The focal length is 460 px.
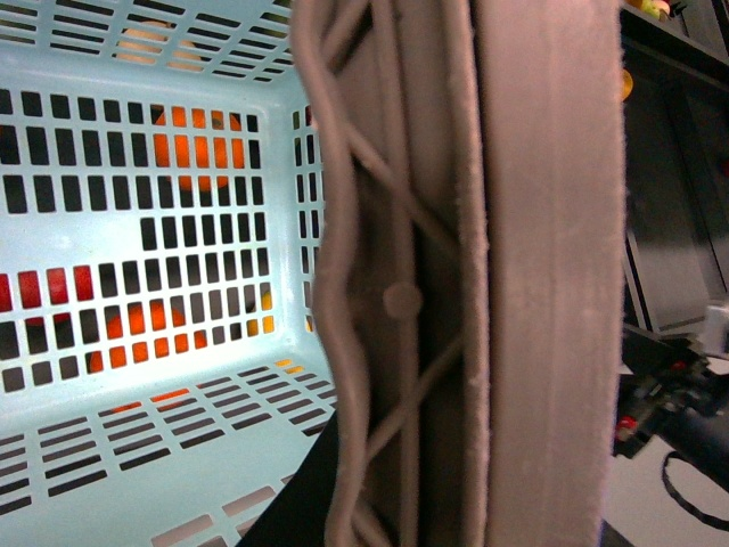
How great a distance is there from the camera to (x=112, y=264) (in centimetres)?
28.4

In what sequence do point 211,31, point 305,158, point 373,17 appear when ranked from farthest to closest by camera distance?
point 305,158 > point 211,31 > point 373,17

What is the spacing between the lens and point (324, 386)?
0.30 metres

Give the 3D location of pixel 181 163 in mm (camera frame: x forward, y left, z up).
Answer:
(301, 121, 77)

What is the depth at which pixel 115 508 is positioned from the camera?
208 millimetres

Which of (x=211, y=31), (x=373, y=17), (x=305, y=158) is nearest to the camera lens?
(x=373, y=17)

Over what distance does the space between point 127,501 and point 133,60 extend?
235mm

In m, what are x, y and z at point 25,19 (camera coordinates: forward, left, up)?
(0.206, 0.154, 0.118)

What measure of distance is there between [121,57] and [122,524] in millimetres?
241

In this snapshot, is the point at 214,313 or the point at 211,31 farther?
the point at 214,313

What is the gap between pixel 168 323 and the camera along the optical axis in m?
0.30

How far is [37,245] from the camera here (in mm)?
259

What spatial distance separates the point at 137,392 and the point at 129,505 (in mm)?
98

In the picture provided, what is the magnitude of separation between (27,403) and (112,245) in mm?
104

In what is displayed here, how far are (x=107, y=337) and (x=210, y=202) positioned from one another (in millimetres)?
111

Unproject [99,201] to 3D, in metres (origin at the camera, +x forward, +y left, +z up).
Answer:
(0.276, 0.162, 0.048)

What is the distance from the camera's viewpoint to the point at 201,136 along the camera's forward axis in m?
0.30

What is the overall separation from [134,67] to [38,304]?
0.492ft

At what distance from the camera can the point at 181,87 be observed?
288mm

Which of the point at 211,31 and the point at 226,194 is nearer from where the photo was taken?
the point at 211,31

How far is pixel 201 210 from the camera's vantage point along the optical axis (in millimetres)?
309

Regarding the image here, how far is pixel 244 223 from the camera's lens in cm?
32.8

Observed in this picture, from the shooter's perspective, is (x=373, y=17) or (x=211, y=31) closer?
(x=373, y=17)
